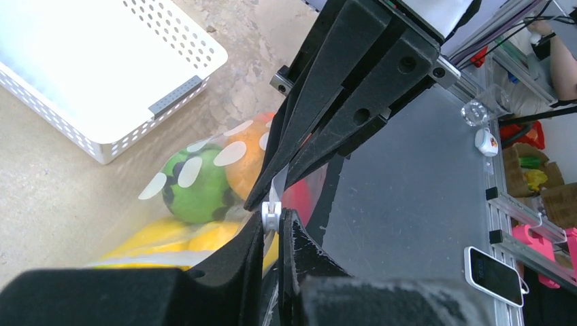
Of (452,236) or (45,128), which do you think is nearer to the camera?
(45,128)

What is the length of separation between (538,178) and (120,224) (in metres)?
2.91

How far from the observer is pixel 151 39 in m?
0.44

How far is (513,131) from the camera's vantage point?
7.874 ft

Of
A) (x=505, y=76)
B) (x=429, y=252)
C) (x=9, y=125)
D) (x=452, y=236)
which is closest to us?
(x=9, y=125)

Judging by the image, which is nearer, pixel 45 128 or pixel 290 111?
pixel 290 111

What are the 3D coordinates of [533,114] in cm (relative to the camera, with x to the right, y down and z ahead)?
(110.7, -23.5, 132.8)

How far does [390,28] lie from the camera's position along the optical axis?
140mm

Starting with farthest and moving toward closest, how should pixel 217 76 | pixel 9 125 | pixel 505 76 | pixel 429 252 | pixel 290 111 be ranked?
1. pixel 505 76
2. pixel 429 252
3. pixel 217 76
4. pixel 9 125
5. pixel 290 111

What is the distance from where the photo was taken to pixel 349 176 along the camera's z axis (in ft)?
1.70

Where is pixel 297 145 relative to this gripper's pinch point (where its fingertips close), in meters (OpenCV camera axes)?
(0.010, -0.035, 0.012)

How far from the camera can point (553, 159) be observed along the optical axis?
2492 mm

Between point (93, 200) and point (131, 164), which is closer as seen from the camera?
point (93, 200)

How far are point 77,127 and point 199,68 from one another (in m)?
0.20

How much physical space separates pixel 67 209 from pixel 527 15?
874 mm

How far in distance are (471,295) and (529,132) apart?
272.2 centimetres

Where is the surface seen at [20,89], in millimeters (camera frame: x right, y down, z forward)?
(-272, -76, 289)

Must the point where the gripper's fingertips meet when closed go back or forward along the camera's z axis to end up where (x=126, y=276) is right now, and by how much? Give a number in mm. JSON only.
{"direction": "back", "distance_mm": 116}

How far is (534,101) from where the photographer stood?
125.0cm

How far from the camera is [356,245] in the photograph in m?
0.47

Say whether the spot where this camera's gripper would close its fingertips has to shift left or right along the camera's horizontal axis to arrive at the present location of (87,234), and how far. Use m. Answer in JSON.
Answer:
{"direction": "left", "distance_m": 0.217}

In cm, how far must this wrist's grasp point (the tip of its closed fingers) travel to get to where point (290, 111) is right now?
6.6

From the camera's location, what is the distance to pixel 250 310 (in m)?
0.06

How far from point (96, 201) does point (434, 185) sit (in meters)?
0.60

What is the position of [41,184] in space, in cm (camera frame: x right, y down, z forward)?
(-27.4, 2.1, 31.5)

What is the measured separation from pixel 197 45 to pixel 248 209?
1.081 feet

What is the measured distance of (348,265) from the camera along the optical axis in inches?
17.54
